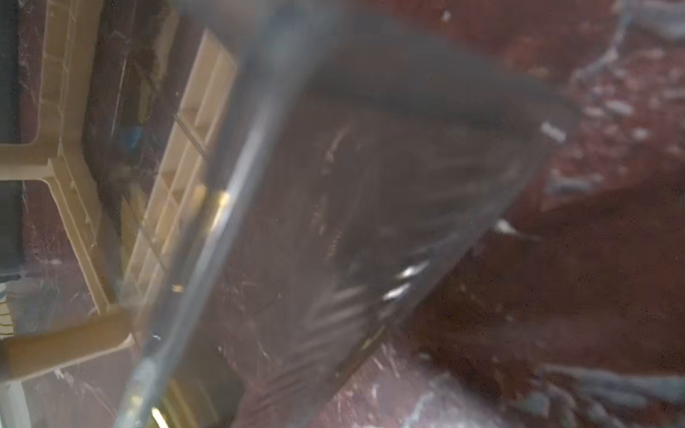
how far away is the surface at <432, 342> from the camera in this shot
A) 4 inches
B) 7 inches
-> A)
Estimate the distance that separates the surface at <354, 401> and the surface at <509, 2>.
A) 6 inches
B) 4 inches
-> B)
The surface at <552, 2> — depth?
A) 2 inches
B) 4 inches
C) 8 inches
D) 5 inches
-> B)
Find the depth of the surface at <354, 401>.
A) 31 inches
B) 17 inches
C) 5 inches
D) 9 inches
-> C)
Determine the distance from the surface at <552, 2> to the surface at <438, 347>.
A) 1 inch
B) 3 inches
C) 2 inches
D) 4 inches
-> B)
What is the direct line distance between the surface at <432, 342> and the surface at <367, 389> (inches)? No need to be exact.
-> 1 inch
